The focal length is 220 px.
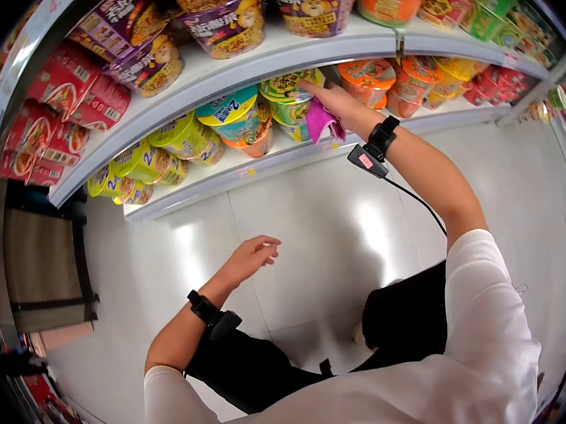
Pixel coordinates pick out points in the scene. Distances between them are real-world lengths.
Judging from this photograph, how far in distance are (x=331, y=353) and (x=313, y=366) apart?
80 millimetres

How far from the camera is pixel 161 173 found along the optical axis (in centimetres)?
51.9

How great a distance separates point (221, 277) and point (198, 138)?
1.056 ft

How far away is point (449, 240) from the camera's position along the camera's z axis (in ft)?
0.794

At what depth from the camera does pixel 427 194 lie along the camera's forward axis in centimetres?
27.5

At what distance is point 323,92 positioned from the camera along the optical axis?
339 mm

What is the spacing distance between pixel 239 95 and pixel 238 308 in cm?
67.7

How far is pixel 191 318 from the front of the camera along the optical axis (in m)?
0.313

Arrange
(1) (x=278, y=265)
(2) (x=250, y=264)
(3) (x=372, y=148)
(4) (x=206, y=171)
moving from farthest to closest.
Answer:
1. (1) (x=278, y=265)
2. (4) (x=206, y=171)
3. (2) (x=250, y=264)
4. (3) (x=372, y=148)

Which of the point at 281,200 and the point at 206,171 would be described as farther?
the point at 281,200

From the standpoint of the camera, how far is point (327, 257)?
728 mm

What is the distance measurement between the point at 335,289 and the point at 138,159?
699mm

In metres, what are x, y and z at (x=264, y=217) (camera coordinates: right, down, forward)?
(-0.063, 0.019, 0.758)

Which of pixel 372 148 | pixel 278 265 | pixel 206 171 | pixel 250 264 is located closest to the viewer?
pixel 372 148

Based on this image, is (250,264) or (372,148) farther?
(250,264)

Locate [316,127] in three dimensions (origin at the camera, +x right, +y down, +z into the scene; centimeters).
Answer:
(6.0, -15.3, 36.8)

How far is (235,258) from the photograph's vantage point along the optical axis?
390 mm

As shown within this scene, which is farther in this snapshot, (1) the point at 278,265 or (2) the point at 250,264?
(1) the point at 278,265

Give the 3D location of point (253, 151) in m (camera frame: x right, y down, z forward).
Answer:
(-0.077, -0.156, 0.543)

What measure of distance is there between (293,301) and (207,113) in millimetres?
621

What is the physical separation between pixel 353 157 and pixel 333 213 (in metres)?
0.430

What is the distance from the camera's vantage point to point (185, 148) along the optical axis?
1.495 feet

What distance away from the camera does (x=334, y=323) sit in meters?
0.659
